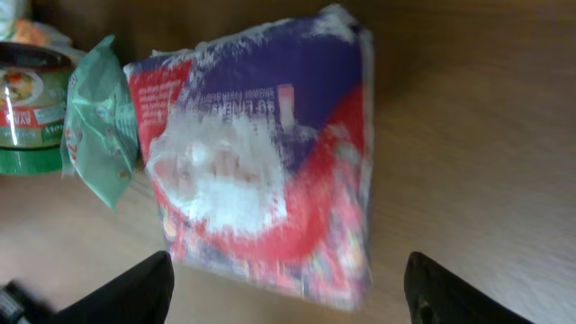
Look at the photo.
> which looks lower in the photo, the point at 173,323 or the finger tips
the point at 173,323
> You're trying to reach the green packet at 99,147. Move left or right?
left
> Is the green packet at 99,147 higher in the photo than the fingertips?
yes
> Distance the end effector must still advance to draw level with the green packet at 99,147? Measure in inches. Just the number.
5.2
